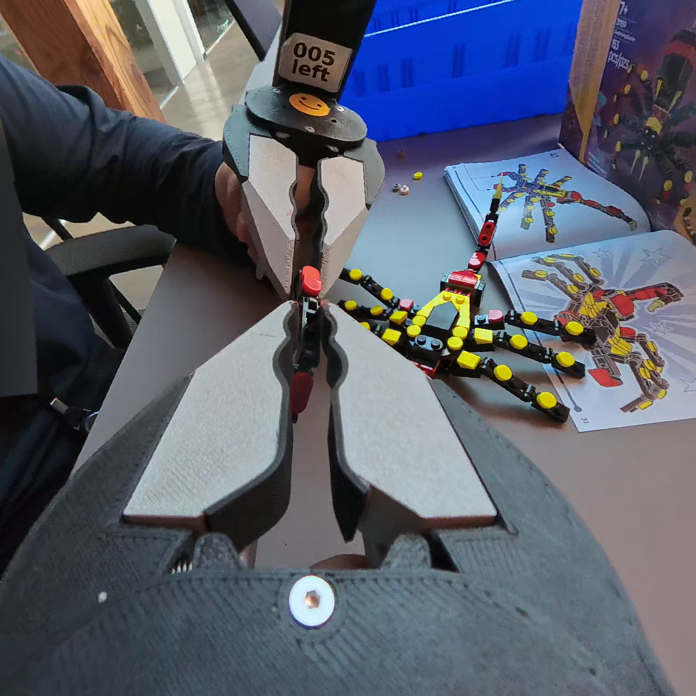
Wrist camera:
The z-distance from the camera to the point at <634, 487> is 18 centimetres.
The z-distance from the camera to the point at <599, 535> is 17 centimetres.
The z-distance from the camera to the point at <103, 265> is 47 centimetres.
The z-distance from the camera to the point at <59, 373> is 30 centimetres.
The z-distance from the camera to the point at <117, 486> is 6 centimetres.
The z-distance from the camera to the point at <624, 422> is 20 centimetres.
